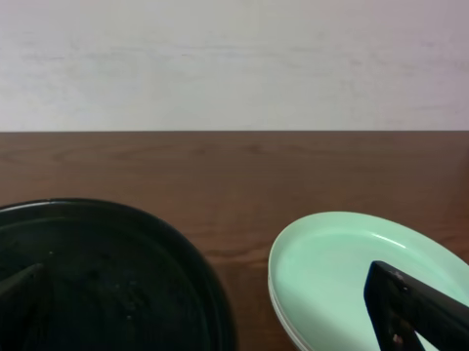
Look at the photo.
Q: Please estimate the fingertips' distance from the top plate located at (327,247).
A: Close to 9.8 in.
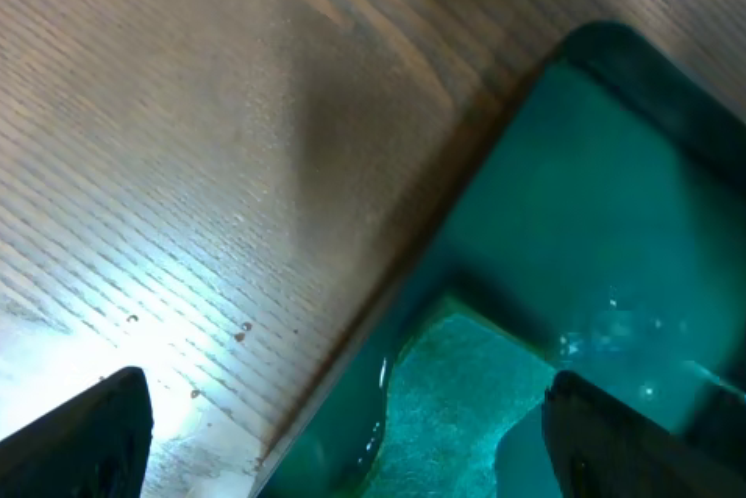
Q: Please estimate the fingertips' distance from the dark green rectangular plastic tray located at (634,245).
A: Close to 8.4 in.
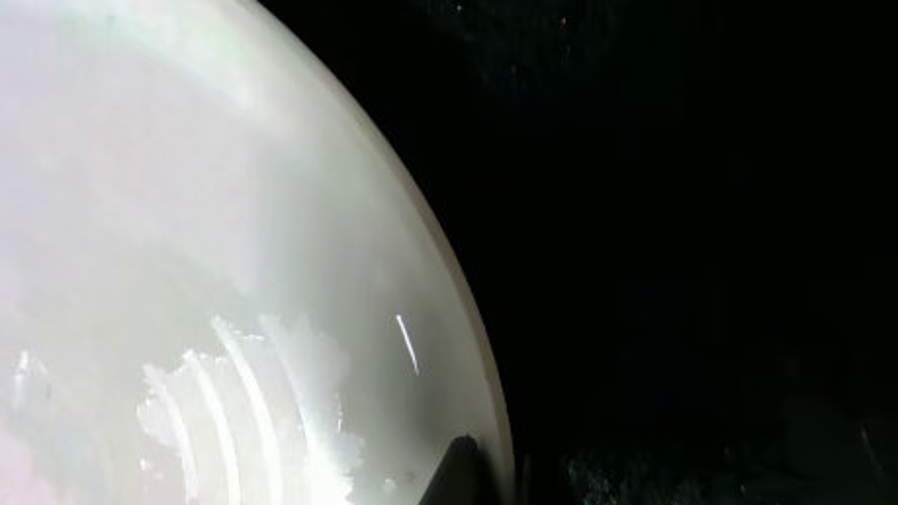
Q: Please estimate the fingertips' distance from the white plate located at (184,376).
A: Close to 2.1 in.
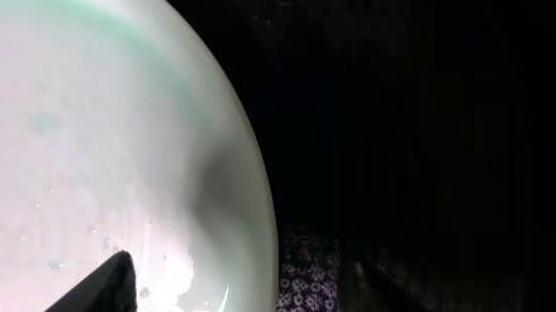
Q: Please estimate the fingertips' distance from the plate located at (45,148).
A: Close to 2.7 in.
